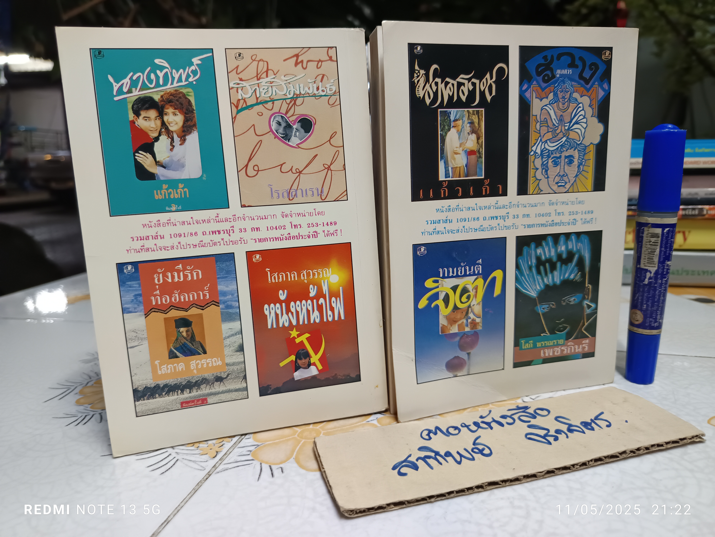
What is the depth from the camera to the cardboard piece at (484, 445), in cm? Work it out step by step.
Opposite edges: (329, 490), (694, 425)
Real span across the view: about 16.9 cm
Span in pixels = sqrt((694 - 329)^2 + (490 - 425)^2) = 371 px
Focal length: about 500 px
Distance from the camera = focal length * real span / span in pixels = 500 * 16.9 / 371 = 22.8 cm
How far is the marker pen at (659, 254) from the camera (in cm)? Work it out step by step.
Opposite edges: (666, 123), (640, 384)
Real span across the view: about 14.0 cm
Span in pixels = sqrt((666 - 640)^2 + (384 - 123)^2) = 262 px
Distance from the camera = focal length * real span / span in pixels = 500 * 14.0 / 262 = 26.7 cm
